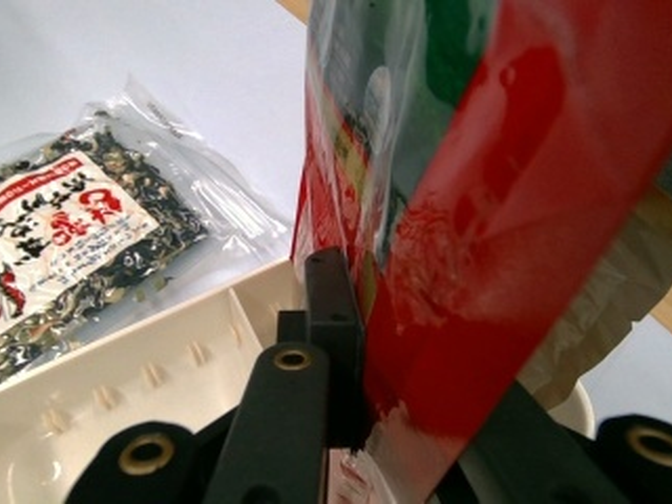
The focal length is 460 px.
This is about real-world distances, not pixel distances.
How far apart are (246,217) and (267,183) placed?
0.134 feet

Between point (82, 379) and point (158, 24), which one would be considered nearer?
point (82, 379)

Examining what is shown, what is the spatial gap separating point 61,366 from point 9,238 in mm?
123

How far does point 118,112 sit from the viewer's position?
351 mm

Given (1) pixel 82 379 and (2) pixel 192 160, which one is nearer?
(1) pixel 82 379

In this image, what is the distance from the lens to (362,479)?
0.086m

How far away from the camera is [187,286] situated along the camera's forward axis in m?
0.271

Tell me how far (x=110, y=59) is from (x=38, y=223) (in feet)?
0.650

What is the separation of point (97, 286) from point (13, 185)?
102 mm

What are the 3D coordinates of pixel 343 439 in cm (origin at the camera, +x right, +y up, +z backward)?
(0.1, -3.5, -8.5)

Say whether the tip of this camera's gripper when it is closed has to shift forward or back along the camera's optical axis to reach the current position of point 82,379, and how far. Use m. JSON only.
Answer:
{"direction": "forward", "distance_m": 0.097}

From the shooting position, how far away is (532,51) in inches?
1.69

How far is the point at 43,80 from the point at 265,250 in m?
0.268

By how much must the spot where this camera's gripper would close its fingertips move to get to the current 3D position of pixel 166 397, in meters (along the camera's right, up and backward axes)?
(-0.092, -0.069, -0.125)

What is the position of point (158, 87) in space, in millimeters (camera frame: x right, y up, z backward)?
(-153, 142, -383)

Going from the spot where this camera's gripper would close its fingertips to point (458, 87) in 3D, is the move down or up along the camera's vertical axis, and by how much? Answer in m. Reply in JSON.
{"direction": "up", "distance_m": 0.028}

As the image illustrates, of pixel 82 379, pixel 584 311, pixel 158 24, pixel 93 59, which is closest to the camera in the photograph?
pixel 584 311

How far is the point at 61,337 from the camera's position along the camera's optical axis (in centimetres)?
24.3

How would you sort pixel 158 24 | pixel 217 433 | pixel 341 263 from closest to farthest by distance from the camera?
pixel 217 433 → pixel 341 263 → pixel 158 24

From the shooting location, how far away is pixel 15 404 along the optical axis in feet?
0.637

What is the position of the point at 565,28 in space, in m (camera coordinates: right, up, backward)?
(0.019, 0.019, -0.040)

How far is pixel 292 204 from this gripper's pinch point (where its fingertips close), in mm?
215

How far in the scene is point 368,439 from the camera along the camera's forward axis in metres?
0.082

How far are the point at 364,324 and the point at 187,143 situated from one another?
0.994 feet

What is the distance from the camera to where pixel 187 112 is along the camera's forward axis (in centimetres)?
36.7

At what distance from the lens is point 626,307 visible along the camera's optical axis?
121mm
